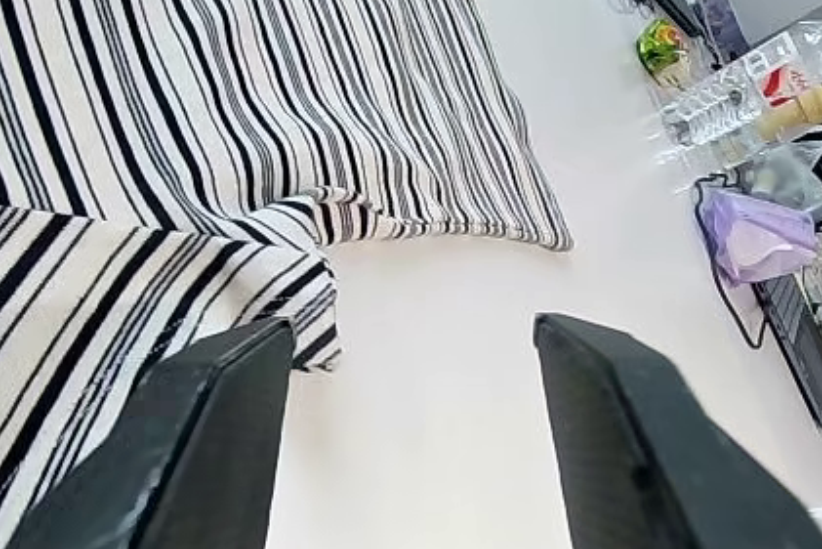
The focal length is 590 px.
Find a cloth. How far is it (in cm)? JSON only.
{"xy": [145, 49], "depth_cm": 18.5}
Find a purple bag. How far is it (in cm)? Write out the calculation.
Pixel: (762, 241)
Opposite edges: (758, 200), (758, 280)
Span in the image = 280 - 200 = 80 px
True span ≈ 9.0 cm
Depth = focal length · true span / span in the image = 590 · 9.0 / 80 = 66.4 cm
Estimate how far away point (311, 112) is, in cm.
23.4
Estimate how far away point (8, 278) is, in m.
0.13
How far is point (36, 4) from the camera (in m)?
0.16
